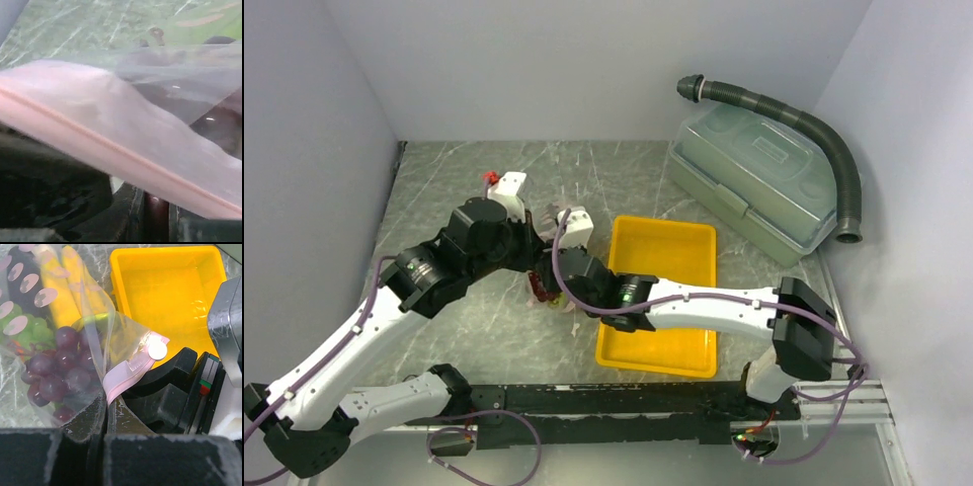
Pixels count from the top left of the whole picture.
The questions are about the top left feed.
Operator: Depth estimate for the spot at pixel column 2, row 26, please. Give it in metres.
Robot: 0.580 metres.
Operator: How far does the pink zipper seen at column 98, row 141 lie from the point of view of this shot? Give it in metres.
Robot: 0.071 metres.
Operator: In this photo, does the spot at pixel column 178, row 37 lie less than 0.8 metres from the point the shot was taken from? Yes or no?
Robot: Yes.
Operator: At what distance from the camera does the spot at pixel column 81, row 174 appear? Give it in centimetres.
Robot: 7.6 centimetres.
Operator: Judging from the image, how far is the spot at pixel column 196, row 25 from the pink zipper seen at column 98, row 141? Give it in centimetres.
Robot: 35.0 centimetres.
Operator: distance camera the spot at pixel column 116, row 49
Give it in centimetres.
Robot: 45.3 centimetres.
